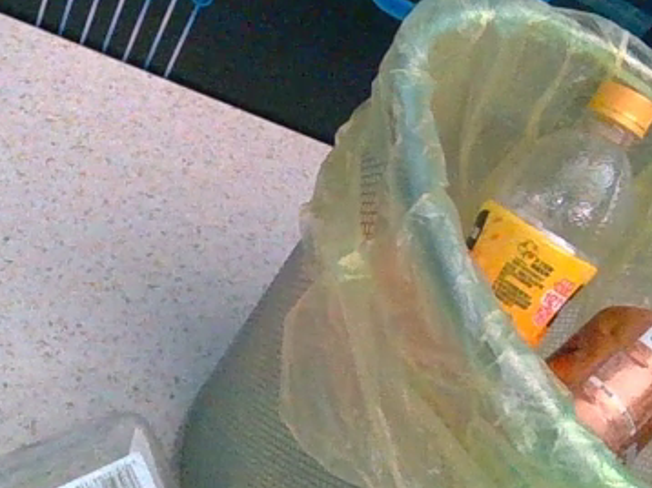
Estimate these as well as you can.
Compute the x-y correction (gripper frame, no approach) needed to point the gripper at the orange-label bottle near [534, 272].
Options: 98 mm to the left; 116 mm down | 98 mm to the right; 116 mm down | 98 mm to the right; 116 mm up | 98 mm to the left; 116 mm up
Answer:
98 mm to the right; 116 mm down
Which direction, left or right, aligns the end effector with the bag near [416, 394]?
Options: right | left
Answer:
right
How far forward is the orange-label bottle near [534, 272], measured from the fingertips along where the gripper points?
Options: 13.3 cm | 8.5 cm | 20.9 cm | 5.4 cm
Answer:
20.9 cm
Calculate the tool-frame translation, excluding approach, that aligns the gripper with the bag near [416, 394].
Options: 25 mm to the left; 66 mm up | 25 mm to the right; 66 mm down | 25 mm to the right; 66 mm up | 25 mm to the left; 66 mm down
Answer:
25 mm to the right; 66 mm down
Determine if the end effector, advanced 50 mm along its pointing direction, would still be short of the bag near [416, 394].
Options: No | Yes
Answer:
Yes
